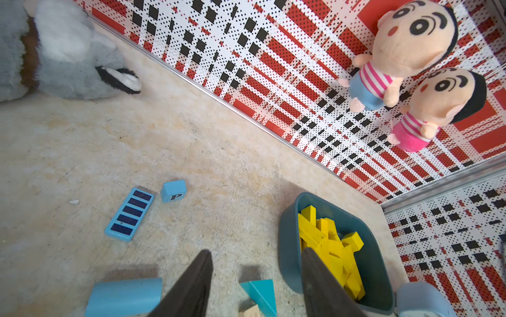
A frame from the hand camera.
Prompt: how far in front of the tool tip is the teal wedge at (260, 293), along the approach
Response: About 8 centimeters along the axis.

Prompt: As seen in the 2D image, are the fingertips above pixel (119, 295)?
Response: Yes.

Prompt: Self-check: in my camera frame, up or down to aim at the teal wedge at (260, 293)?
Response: Down, in the camera frame.

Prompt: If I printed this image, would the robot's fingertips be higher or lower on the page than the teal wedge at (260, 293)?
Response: In the image, the robot's fingertips appear higher than the teal wedge at (260, 293).

